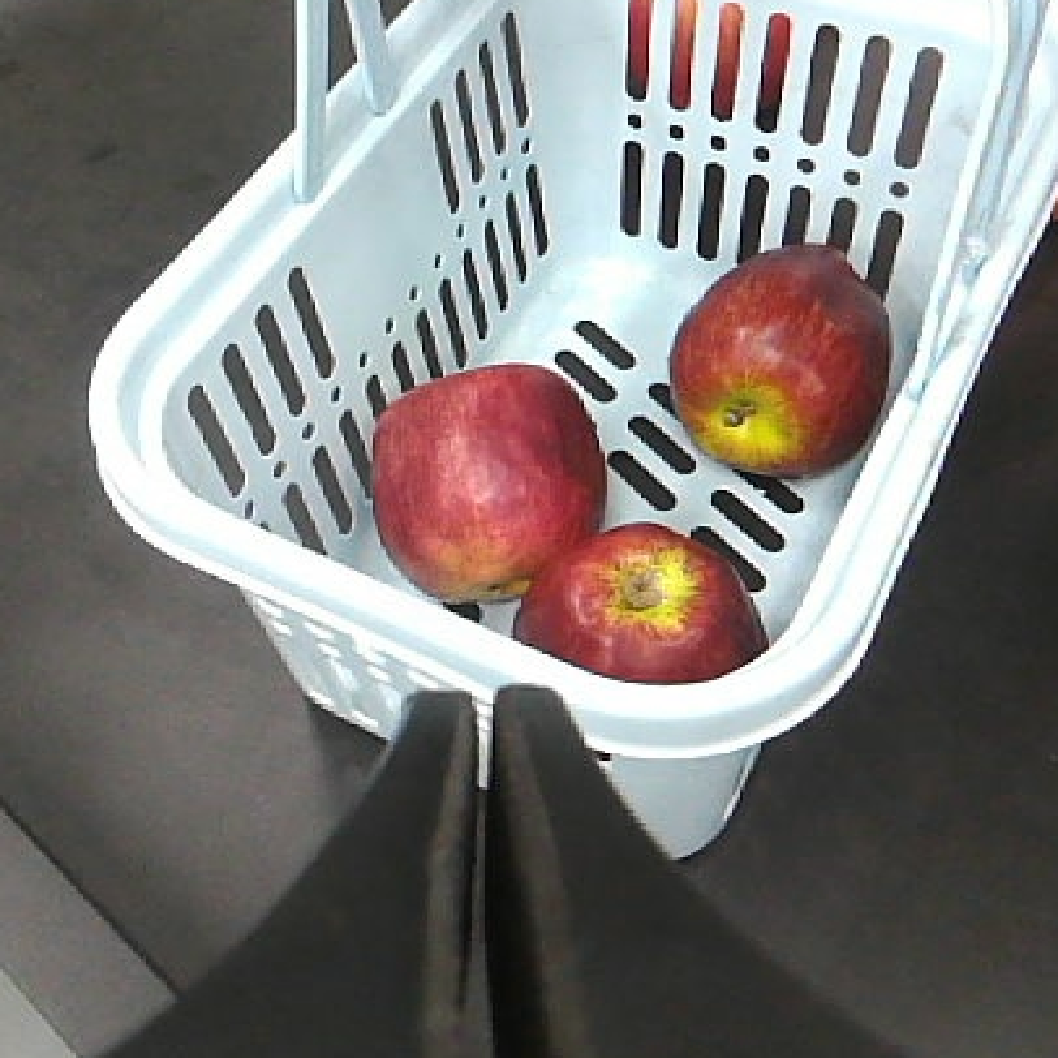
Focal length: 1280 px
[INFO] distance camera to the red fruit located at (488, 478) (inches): 15
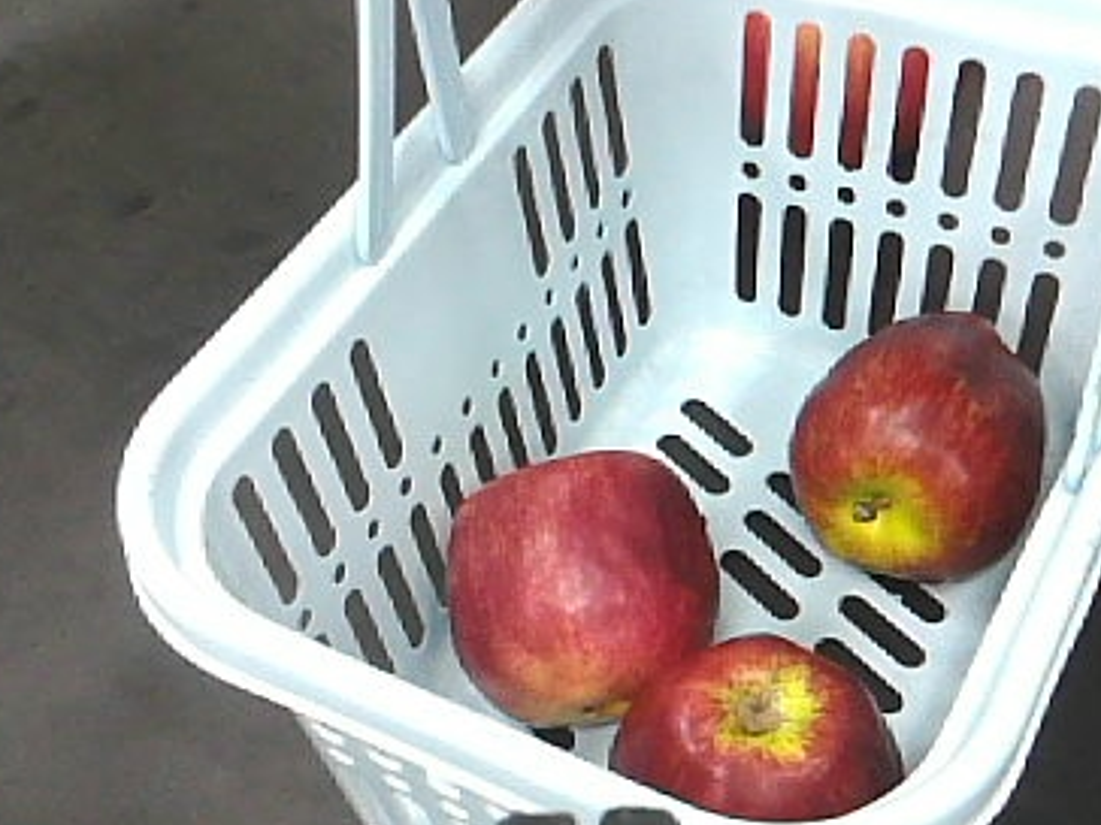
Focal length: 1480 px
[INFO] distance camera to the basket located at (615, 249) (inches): 18
